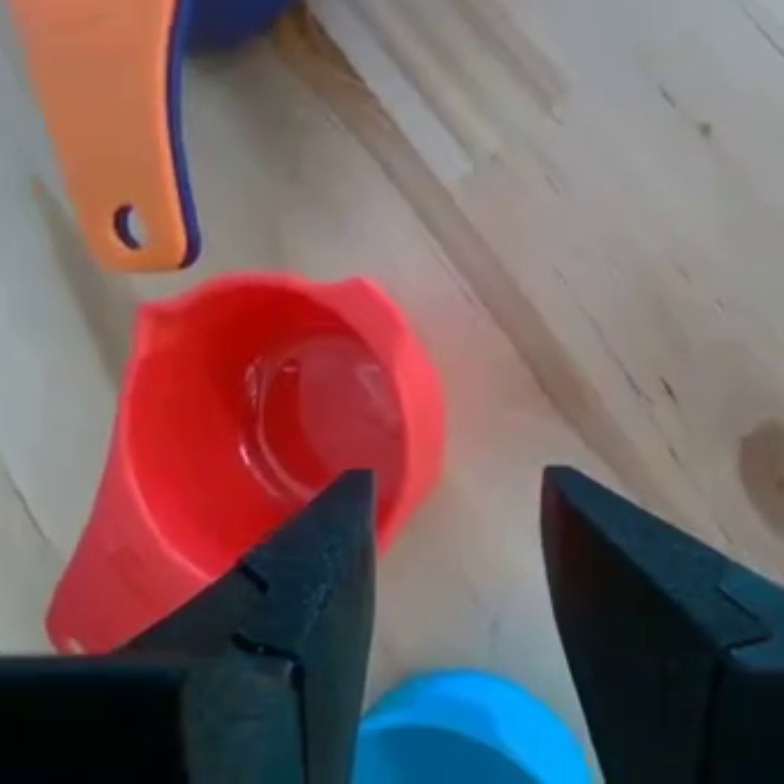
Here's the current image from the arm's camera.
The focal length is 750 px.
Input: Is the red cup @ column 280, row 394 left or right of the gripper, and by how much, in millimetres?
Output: The lateral move that lines the hand up with the red cup @ column 280, row 394 is 43 mm left.
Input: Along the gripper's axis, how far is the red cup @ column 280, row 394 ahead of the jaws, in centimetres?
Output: Ignoring sideways offset, the red cup @ column 280, row 394 is ahead of the fingertips along the gripper's axis by 9.5 cm.
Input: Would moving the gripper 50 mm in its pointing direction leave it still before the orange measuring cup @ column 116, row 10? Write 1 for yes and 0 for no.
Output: 1
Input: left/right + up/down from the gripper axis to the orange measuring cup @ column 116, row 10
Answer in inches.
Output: Aligning the claw with the orange measuring cup @ column 116, row 10 in the gripper frame takes 2.8 in left and 2.8 in up.
